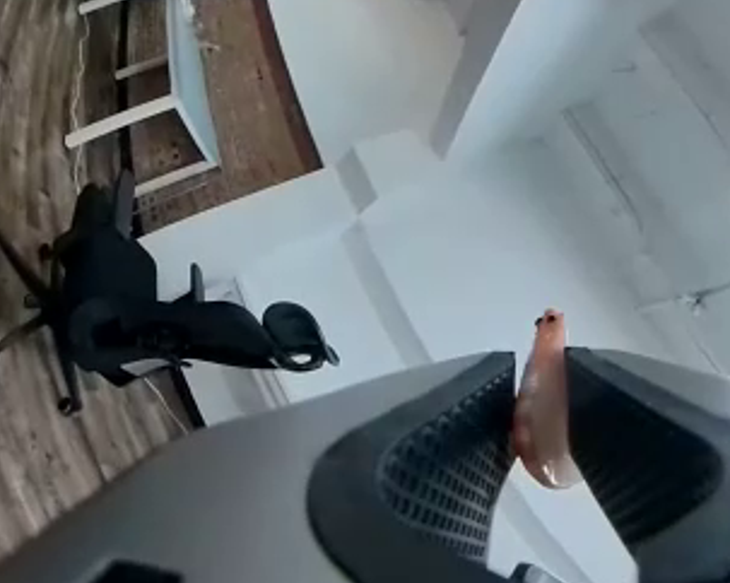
depth to the spot at (372, 352) = 246 cm
estimated depth of the spot at (442, 340) = 243 cm
the spot at (249, 177) z-depth = 269 cm
sensor-to-spot at (591, 160) distance = 220 cm
more distant of the spot at (475, 44) / the spot at (408, 20) = the spot at (408, 20)
